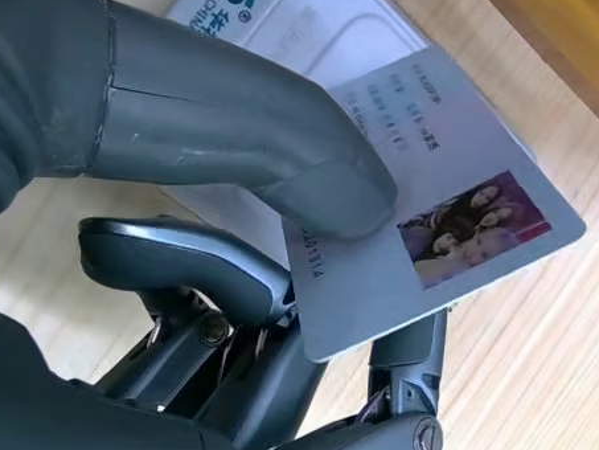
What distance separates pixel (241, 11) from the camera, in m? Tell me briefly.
The range from the camera to pixel (241, 11) is 0.184 metres.

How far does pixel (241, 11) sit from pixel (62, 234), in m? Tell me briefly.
The 3D distance between pixel (62, 234) and pixel (241, 11) comes to 0.098 metres.

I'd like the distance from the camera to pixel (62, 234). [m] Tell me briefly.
The range from the camera to pixel (62, 234) is 0.209 metres.

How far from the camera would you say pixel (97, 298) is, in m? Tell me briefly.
The photo places pixel (97, 298) at a depth of 0.214 metres.

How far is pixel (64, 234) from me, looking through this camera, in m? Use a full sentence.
Relative to the camera, pixel (64, 234) sits at a depth of 0.209 metres.

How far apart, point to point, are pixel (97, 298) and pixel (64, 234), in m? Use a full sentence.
The actual distance between pixel (97, 298) and pixel (64, 234) is close to 0.025 metres.

